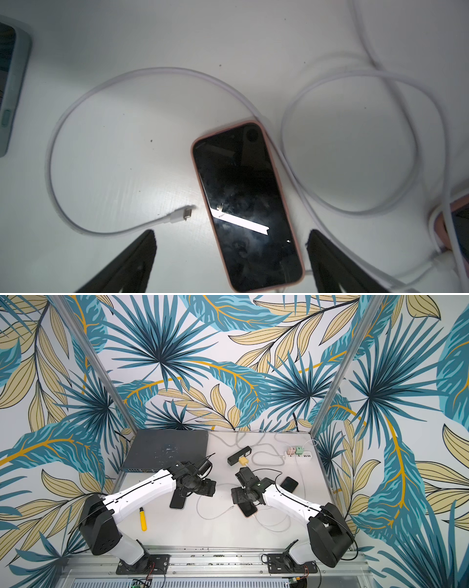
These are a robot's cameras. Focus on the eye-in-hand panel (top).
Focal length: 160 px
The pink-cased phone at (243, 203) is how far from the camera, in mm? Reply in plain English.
The pink-cased phone at (243, 203) sits about 159 mm away.
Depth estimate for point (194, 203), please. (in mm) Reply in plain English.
About 175 mm from the camera.
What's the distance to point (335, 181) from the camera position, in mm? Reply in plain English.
Point (335, 181) sits about 156 mm away.
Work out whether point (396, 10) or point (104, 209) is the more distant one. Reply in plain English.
point (104, 209)
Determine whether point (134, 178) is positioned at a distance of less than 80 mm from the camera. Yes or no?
No.
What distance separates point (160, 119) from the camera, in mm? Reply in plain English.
That's 177 mm.
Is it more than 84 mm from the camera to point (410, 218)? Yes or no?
Yes.
